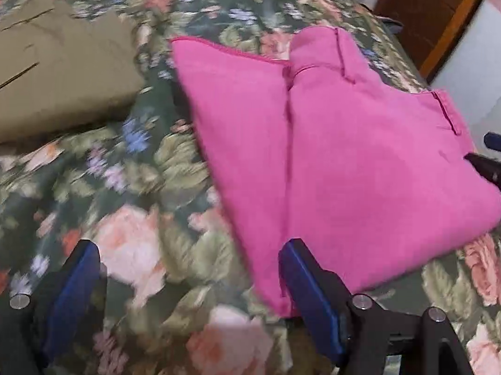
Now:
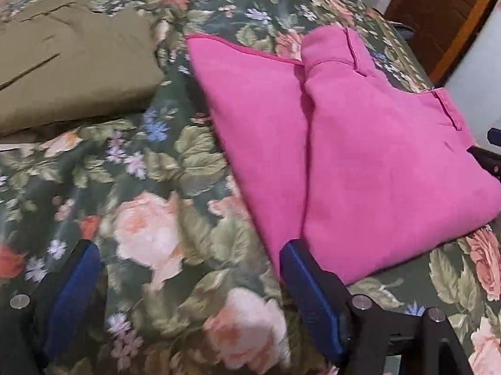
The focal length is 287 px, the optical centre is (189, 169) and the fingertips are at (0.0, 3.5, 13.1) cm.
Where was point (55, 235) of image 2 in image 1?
[37, 251]
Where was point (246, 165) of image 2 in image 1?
[229, 173]
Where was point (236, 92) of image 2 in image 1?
[220, 94]
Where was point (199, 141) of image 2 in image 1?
[180, 151]
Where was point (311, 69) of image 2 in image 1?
[297, 74]
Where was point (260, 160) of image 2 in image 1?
[244, 167]
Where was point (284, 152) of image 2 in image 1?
[269, 160]
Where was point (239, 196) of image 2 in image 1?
[221, 208]
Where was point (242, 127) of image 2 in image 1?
[226, 131]
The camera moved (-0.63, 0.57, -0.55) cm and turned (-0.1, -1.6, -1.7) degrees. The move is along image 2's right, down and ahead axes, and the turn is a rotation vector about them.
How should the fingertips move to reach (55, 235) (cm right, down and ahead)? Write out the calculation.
Match in image 1: (37, 251)
Lens distortion: too large to triangulate
Estimated depth ~ 15.5 cm
Right of the camera ~ -8.0 cm
Down from the camera ~ 3.9 cm
From the fingertips = (right, down, depth) - fingertips = (-8.0, 3.9, 15.5) - (0.0, 3.5, 13.1) = (-8.0, 0.4, 2.4) cm
Would closing now pinch that exact spot? no
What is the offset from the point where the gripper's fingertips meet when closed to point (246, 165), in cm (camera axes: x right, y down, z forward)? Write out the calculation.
Match in image 1: (229, 173)
Lens distortion: small
Corrected for the turn = (229, 173) rotated by (0.1, 1.6, 1.7) degrees = (237, 174)
Disparity in x = 237 - 246 = -9 px, too small to triangulate
Estimated depth ~ 14.0 cm
Right of the camera = (x - centre x) * depth / focal length = (246 - 189) * 14.0 / 287 = 2.8 cm
Down from the camera = (y - centre y) * depth / focal length = (165 - 169) * 14.0 / 287 = -0.2 cm
From the fingertips = (right, down, depth) - fingertips = (2.8, -0.2, 14.0) - (0.0, 3.5, 13.1) = (2.8, -3.7, 0.9) cm
Would closing now pinch that exact spot? no
